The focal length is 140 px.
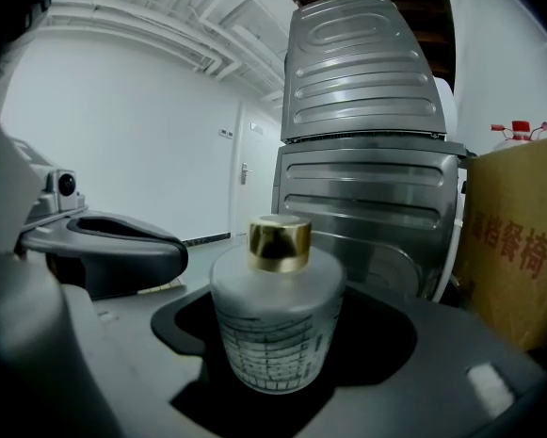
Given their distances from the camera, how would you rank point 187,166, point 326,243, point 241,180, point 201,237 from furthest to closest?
point 241,180 > point 201,237 > point 187,166 > point 326,243

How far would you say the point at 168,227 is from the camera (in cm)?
140.3

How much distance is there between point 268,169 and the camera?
237.6cm

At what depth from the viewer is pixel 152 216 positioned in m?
1.242

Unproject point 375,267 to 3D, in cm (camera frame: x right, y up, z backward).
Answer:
(24.5, -12.0, -29.2)

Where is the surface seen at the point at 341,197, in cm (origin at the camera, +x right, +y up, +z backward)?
(16.9, 5.3, -33.1)

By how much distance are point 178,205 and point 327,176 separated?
1637 millimetres

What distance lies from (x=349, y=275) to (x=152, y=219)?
173.8cm

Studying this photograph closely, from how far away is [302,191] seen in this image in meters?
0.394

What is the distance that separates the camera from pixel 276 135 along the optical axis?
2.339m

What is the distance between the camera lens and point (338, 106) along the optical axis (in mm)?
295

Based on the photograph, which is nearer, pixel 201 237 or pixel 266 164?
pixel 201 237

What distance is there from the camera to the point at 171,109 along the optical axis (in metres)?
1.095

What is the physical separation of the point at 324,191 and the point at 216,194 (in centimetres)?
168.9

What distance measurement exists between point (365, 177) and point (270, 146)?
2.338 m

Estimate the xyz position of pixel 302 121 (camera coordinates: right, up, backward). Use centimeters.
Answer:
(8.5, 28.8, -36.5)

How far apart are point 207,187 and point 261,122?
1.370 metres

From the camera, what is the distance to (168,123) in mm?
1130

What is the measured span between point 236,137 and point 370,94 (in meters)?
1.906

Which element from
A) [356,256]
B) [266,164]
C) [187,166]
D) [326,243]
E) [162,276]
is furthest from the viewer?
[266,164]

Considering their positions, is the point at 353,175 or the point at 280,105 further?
the point at 280,105

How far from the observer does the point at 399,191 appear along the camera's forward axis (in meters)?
0.245

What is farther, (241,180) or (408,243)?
(241,180)
